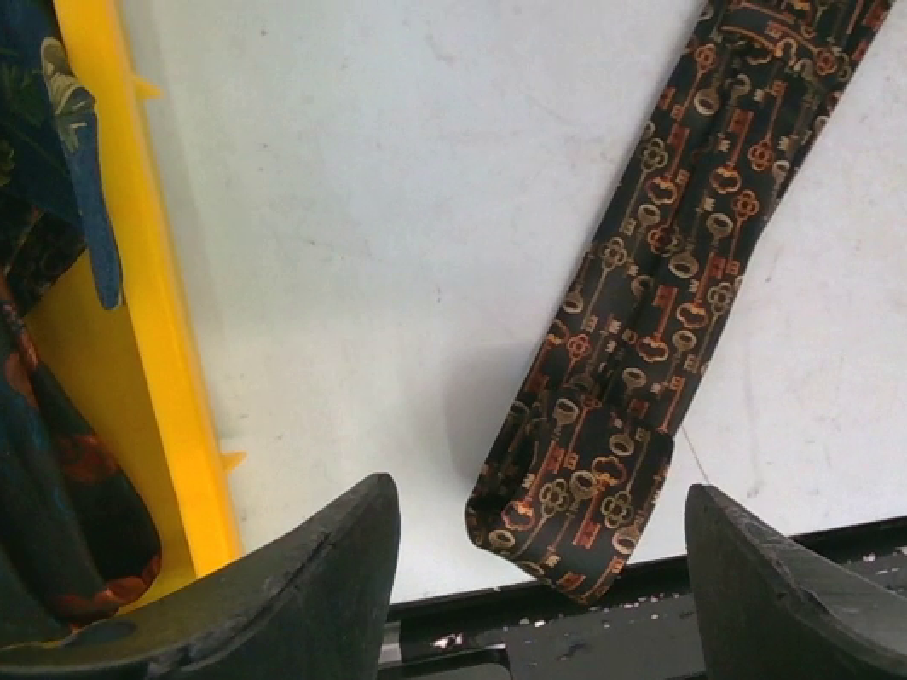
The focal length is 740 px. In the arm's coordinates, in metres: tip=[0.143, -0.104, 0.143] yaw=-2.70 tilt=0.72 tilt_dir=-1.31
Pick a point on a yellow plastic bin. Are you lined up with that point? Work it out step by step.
Yellow plastic bin: at (118, 353)
Going straight down, the gripper lands at: (485, 394)
Error right in the picture ≈ -0.130 m
Error up in the picture ≈ 0.018 m
Picture right, in the arm's axes = (cos(yaw), sin(yaw)) = (cos(-2.70), sin(-2.70)) = (-0.904, -0.427)
Picture up, in the arm's axes = (-sin(yaw), cos(yaw)) = (0.427, -0.904)
Move = error right × picture right + error up × picture up = -0.130 × (-0.904, -0.427) + 0.018 × (0.427, -0.904) = (0.125, 0.039) m
Target = tip + move = (0.143, -0.104) + (0.125, 0.039) = (0.268, -0.065) m
Length of the move = √(0.125² + 0.039²) = 0.131 m
Lined up (within 0.02 m)? 0.131 ≥ 0.02, so no
